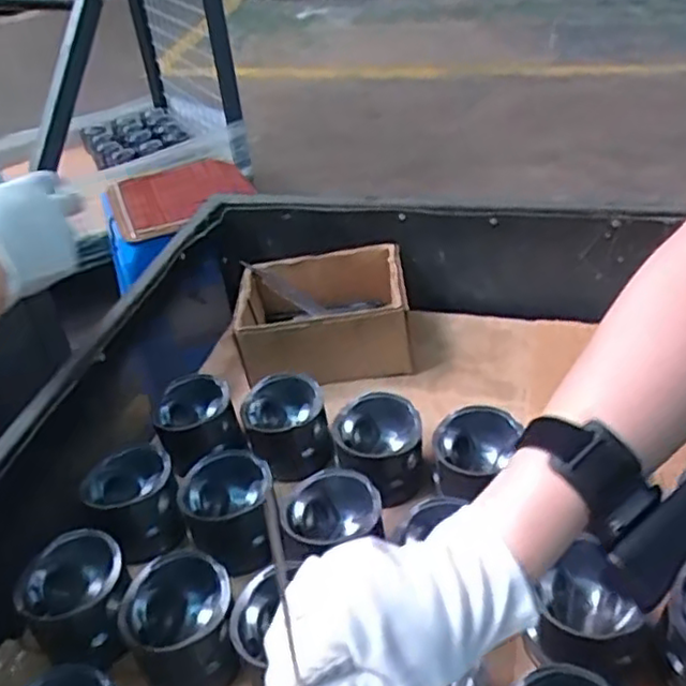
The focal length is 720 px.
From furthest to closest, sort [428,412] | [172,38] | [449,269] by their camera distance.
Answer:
[172,38] > [449,269] > [428,412]

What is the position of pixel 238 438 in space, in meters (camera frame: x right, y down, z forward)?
(-0.111, 0.102, 0.763)

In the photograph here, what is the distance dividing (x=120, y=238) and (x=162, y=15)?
3.728 feet

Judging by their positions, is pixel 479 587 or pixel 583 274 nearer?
pixel 479 587

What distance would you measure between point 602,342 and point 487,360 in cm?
45.5

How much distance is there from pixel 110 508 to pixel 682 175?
201.6cm

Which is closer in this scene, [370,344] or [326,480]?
[326,480]

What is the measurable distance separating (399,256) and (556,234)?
18.8 centimetres

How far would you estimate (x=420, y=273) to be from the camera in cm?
91.5

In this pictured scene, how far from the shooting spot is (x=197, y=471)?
2.184 ft

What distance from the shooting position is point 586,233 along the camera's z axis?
2.680 feet

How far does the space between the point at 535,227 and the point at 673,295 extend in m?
0.453

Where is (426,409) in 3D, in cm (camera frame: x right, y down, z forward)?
(9.2, 7.4, 80.0)

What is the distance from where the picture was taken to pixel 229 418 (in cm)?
74.9

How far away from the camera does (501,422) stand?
0.677m

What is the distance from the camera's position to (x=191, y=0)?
217.8cm

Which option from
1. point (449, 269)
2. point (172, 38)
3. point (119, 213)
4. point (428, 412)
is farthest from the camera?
point (172, 38)

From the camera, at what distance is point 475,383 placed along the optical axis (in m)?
0.813

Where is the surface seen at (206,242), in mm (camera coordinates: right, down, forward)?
(-172, -126, 898)

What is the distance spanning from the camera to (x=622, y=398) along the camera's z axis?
37.6cm

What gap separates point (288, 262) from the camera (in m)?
0.898

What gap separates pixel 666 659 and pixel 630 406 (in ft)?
0.844

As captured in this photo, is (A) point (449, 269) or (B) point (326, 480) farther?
(A) point (449, 269)
